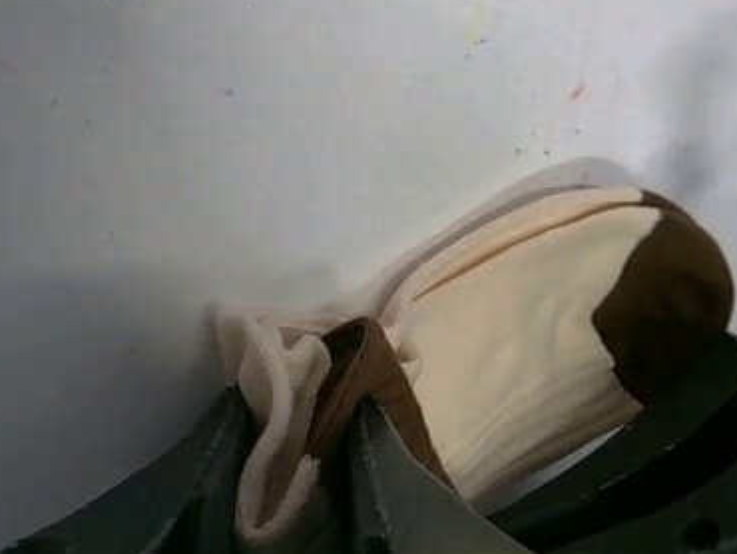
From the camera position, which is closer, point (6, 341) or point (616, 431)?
point (6, 341)

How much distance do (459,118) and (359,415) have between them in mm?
79

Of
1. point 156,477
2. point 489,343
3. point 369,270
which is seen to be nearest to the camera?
point 156,477

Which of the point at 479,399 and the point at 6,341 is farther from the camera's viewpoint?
the point at 479,399

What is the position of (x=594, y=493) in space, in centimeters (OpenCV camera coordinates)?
(5.7, 5.5, 19.6)

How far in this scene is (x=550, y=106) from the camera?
20.3 centimetres

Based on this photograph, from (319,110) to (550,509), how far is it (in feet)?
0.378

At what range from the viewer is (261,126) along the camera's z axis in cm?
14.1

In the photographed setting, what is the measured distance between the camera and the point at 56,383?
12.4 centimetres

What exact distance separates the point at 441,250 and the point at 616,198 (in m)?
0.050

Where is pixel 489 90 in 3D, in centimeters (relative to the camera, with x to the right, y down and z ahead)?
(2.8, -4.3, 18.4)

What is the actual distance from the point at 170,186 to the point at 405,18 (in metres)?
0.062

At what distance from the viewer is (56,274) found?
0.120 m

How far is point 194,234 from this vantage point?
13.6 centimetres

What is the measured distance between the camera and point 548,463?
0.215 metres

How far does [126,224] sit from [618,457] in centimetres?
14.0

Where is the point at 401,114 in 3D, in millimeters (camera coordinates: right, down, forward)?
(7, -34, 165)

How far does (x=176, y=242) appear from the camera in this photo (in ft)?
0.439

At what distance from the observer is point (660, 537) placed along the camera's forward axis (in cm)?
17.7

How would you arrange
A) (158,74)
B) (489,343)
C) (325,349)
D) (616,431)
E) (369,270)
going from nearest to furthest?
(158,74), (325,349), (369,270), (489,343), (616,431)

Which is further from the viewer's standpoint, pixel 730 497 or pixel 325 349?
pixel 730 497

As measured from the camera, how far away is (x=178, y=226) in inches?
5.25

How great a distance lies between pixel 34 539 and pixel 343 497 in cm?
6.8
